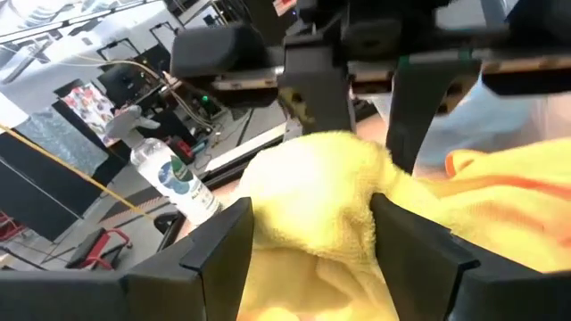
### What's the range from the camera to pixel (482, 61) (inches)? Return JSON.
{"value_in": 4.6}

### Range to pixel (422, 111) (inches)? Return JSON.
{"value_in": 4.7}

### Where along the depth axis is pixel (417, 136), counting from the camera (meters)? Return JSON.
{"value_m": 0.126}

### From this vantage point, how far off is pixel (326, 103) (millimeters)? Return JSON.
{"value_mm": 126}

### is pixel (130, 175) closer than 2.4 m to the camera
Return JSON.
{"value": false}

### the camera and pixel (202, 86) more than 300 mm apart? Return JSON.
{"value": false}

